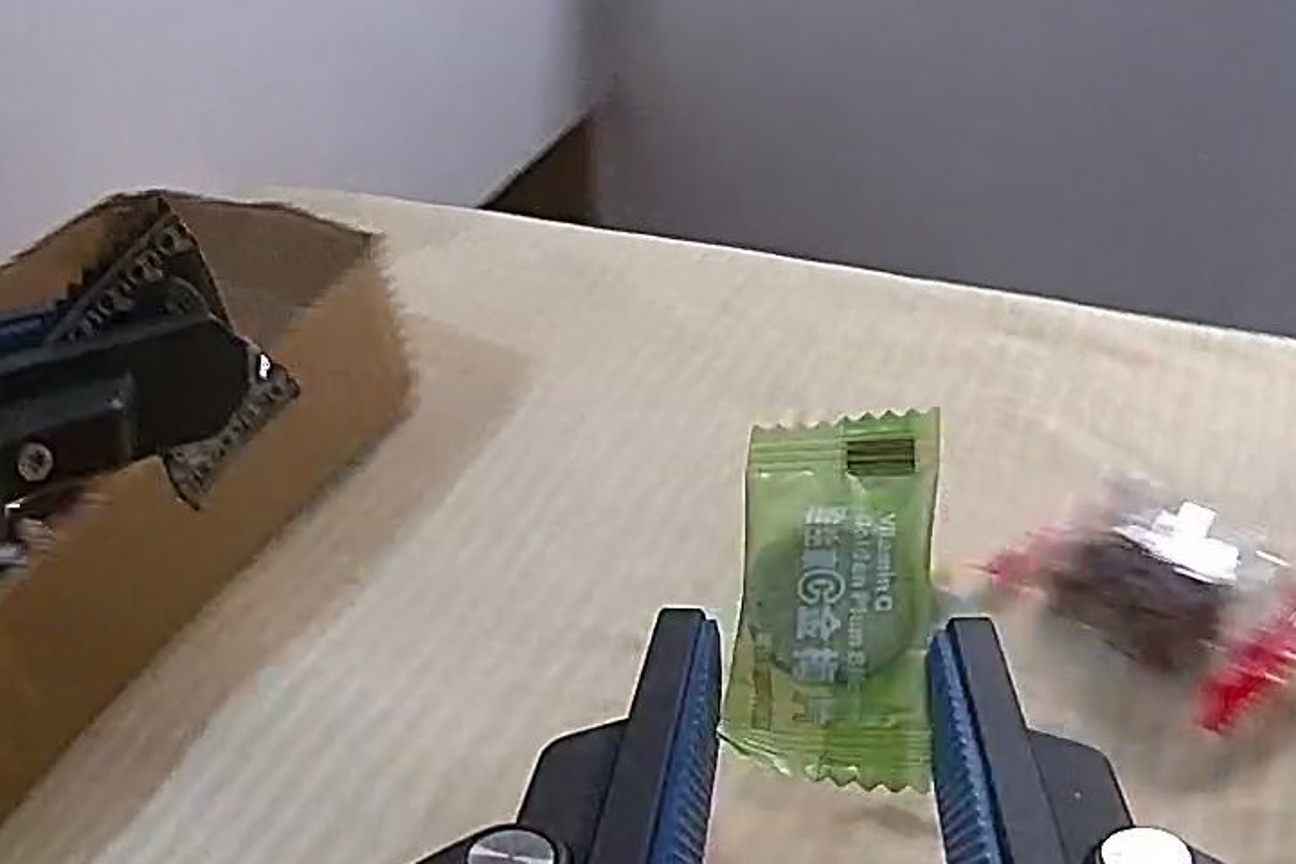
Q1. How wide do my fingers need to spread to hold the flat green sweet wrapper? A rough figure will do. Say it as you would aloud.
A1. Two centimetres

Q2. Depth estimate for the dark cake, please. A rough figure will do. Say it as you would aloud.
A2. Twenty-seven centimetres

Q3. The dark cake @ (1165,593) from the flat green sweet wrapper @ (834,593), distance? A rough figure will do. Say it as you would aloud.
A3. Seventeen centimetres

